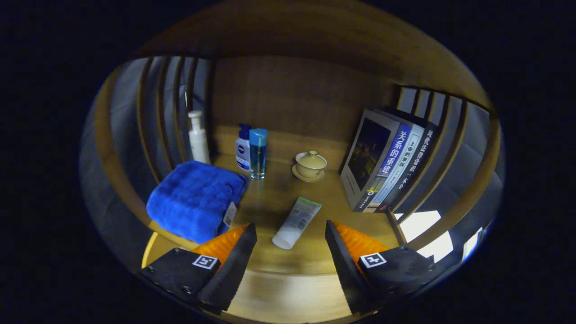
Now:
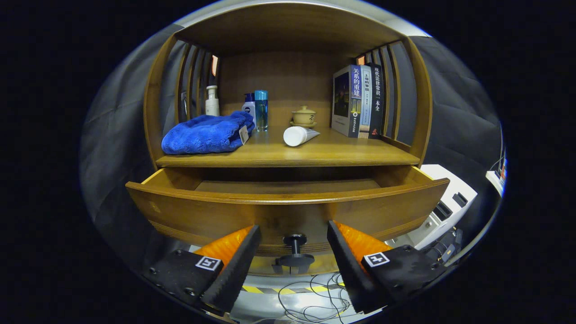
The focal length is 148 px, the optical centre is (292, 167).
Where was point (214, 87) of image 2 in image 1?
[198, 115]
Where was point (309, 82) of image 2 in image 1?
[330, 113]
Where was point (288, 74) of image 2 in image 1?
[303, 97]
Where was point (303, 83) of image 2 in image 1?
[321, 113]
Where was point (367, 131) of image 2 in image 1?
[375, 207]
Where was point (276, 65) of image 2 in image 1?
[289, 81]
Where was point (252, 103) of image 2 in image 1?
[247, 143]
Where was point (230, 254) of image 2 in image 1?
on the gripper
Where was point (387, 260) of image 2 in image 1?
on the gripper
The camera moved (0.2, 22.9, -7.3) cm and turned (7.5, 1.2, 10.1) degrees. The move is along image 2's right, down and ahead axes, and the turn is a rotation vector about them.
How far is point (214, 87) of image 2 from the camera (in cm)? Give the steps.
In image 1: (198, 115)
Lens distortion: too large to triangulate
Estimated depth ≈ 34.3 cm
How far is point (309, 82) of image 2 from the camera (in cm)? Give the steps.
In image 1: (330, 113)
Lens distortion: too large to triangulate
Estimated depth ≈ 45.5 cm
